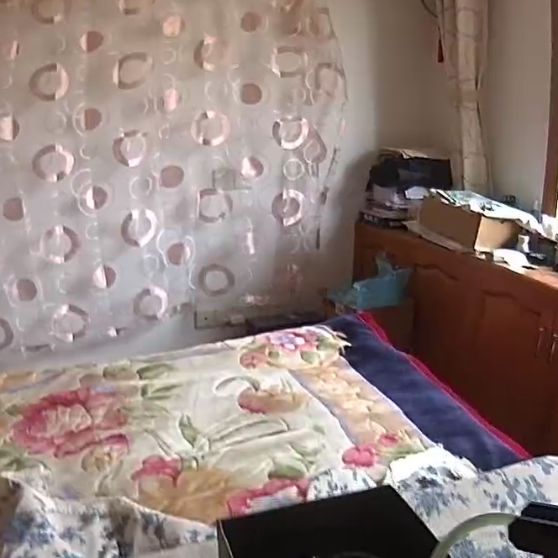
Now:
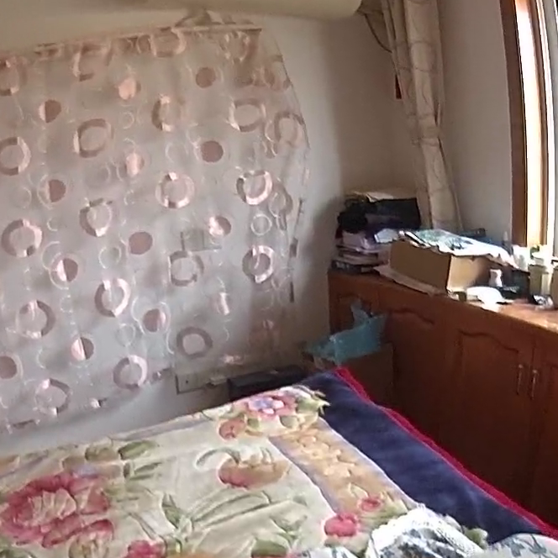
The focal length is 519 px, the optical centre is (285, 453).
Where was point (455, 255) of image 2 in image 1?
[485, 215]
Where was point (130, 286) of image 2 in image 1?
[158, 218]
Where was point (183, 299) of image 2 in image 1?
[209, 236]
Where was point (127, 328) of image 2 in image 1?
[151, 259]
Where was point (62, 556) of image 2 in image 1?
[75, 467]
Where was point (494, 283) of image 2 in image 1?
[521, 248]
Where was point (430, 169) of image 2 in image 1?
[466, 132]
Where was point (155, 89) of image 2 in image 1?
[199, 29]
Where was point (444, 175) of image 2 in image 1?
[479, 139]
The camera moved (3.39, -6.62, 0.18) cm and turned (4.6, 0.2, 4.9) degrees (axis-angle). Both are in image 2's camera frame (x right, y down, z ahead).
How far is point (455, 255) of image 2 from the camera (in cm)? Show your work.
Match in image 1: (485, 215)
Lens distortion: too large to triangulate
Depth: about 159.4 cm
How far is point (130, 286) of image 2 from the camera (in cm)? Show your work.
Match in image 1: (158, 218)
Lens distortion: too large to triangulate
Depth: about 188.1 cm
